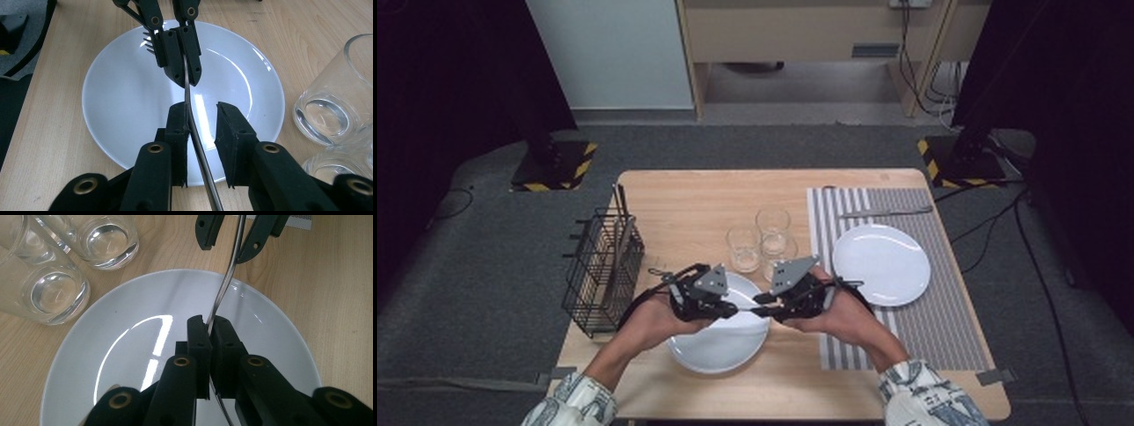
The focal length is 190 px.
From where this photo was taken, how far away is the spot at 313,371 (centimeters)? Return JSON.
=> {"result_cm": 13.8}
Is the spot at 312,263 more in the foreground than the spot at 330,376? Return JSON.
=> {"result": false}
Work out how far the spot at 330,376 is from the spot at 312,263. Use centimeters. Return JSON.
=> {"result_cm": 11.2}
